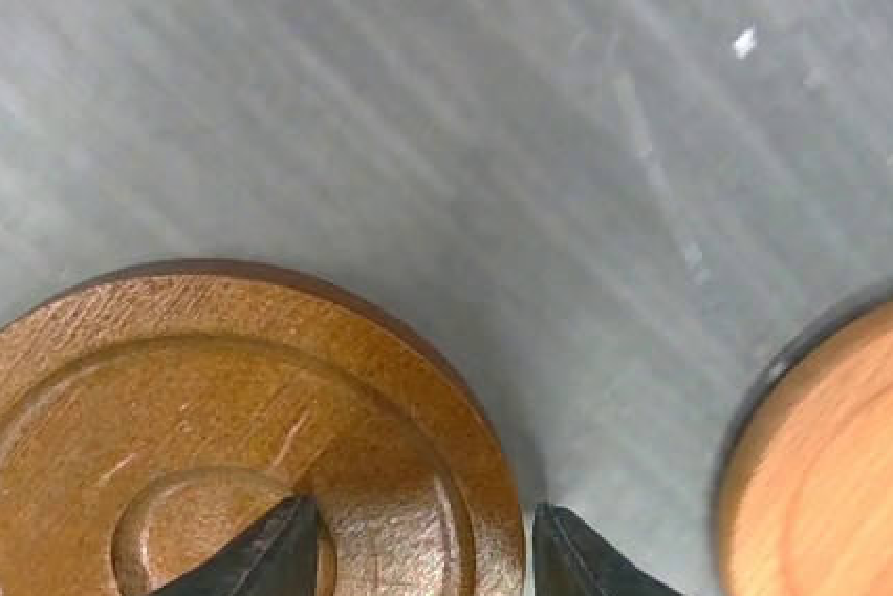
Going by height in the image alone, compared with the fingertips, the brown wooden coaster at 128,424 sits higher.
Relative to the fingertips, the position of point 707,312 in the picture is higher.
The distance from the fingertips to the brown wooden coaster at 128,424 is 53 millimeters.
